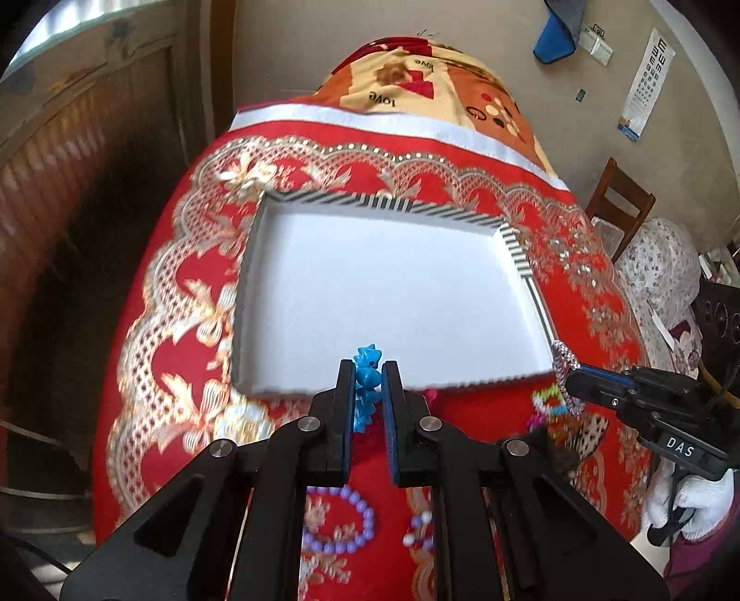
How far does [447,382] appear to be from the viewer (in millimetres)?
257

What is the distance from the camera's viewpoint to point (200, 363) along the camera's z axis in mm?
221

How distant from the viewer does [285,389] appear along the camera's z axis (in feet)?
0.735

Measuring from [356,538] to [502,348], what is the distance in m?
0.240

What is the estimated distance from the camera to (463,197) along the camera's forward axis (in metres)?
0.419

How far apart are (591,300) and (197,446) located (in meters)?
0.580

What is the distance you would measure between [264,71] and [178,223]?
1.834ft

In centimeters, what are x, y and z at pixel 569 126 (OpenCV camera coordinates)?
(68.4, -59.5, 64.0)

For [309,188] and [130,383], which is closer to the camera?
[130,383]

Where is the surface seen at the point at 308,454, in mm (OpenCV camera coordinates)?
(-16, 43, 72)

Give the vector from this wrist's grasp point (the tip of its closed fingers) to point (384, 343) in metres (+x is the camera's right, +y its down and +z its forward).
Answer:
(0.017, 0.003, 0.135)

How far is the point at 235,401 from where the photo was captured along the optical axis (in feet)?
0.693

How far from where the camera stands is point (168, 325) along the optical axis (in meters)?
0.229

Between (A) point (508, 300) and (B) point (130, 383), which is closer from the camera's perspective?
(B) point (130, 383)

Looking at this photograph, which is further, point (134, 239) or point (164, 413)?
point (134, 239)

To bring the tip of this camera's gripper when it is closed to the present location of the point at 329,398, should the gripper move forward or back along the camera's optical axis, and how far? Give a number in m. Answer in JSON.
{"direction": "back", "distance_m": 0.034}

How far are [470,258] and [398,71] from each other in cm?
45.0

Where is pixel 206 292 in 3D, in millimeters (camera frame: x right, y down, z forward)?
(-161, -11, 257)

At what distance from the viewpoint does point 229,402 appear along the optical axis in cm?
21.0

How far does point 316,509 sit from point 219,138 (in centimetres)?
51.0

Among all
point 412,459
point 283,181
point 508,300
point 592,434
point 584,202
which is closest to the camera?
point 412,459

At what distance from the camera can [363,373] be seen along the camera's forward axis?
4.83 inches

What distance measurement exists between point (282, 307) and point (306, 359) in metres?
0.056

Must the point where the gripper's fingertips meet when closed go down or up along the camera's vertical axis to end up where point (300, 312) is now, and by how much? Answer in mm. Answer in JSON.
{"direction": "up", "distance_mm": 26}

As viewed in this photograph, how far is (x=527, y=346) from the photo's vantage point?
298 mm

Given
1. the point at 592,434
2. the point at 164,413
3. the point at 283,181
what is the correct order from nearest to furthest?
1. the point at 164,413
2. the point at 592,434
3. the point at 283,181

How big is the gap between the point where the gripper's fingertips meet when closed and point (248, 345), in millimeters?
138
